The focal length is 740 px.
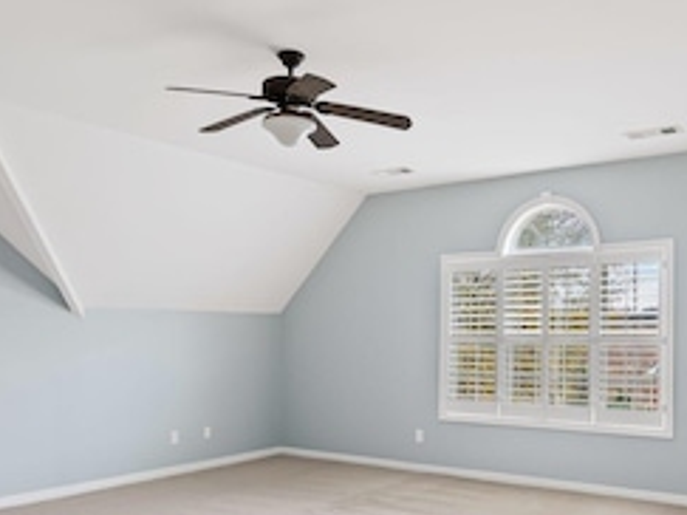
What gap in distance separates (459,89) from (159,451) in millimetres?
4352

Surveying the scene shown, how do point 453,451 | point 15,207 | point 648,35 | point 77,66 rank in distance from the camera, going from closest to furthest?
point 648,35 → point 77,66 → point 15,207 → point 453,451

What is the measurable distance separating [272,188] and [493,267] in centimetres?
204

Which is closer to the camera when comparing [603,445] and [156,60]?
[156,60]

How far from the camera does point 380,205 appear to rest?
731cm

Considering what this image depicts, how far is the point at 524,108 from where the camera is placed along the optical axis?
450 centimetres

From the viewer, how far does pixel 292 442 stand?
775 centimetres

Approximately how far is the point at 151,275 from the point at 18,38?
298cm

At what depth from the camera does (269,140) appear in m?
5.45

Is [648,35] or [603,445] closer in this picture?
[648,35]

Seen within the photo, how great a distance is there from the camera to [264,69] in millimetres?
4016

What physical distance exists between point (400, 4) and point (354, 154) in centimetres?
258

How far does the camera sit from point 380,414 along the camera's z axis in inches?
279

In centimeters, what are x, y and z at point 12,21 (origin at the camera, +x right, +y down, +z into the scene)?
(-142, -99, 351)

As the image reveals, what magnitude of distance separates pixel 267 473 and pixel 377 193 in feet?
9.45

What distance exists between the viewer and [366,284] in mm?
7325

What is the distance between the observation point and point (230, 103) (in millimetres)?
4627

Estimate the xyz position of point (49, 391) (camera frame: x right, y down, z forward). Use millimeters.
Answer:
(-2301, 1110, 5956)

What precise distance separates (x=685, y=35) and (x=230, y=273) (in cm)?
464

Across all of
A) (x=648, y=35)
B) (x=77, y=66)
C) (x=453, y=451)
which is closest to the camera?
(x=648, y=35)

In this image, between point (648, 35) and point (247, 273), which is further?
point (247, 273)

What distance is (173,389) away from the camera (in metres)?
6.90

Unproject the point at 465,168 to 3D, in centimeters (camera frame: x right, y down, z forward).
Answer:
(103, -69, 615)
